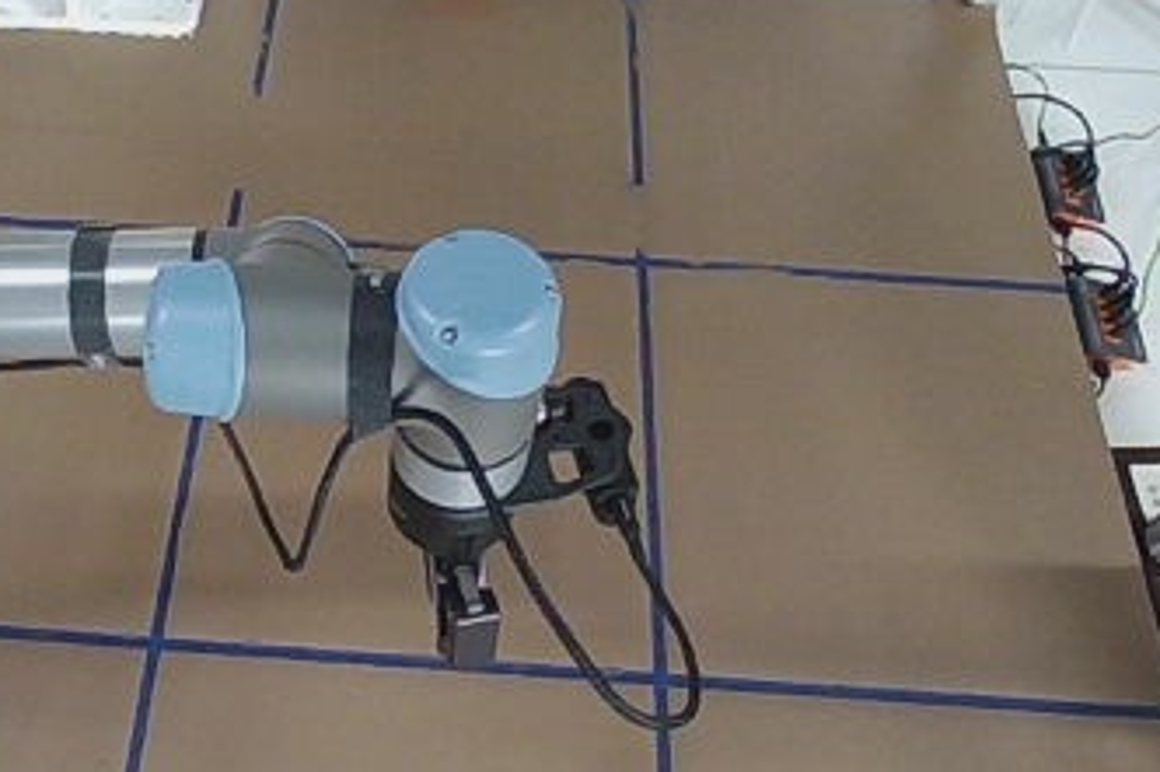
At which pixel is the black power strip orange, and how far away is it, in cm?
(1067, 176), 138.5 cm
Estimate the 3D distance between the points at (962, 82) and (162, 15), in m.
0.862
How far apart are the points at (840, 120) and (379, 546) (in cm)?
67.5
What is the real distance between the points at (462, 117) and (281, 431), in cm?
40.9
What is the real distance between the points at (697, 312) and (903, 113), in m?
0.355
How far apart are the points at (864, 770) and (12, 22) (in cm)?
110.5
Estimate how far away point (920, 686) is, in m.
1.005
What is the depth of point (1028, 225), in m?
1.266
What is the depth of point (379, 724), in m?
0.985
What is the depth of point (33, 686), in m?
1.005
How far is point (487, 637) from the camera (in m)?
0.744
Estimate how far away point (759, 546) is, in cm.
106.9
